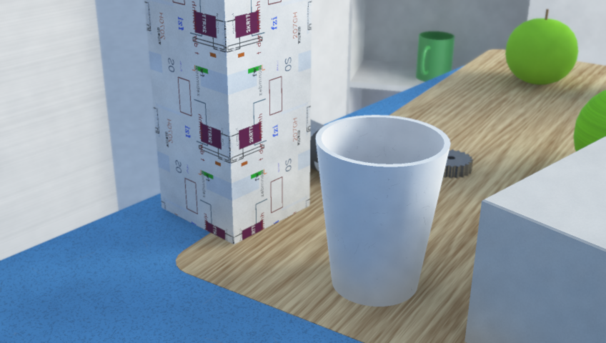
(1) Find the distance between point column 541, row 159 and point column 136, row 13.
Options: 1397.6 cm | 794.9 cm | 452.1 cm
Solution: 452.1 cm
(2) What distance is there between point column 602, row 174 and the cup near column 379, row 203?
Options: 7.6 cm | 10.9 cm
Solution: 10.9 cm
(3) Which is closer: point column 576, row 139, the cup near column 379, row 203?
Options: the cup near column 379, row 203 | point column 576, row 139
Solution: the cup near column 379, row 203
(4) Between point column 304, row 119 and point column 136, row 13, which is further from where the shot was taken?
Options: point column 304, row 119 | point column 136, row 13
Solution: point column 136, row 13
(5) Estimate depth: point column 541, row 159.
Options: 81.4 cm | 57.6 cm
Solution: 57.6 cm
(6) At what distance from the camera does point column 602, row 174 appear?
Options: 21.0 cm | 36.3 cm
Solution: 36.3 cm
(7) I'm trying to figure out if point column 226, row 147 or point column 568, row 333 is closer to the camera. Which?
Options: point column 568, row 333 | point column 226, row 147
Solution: point column 568, row 333
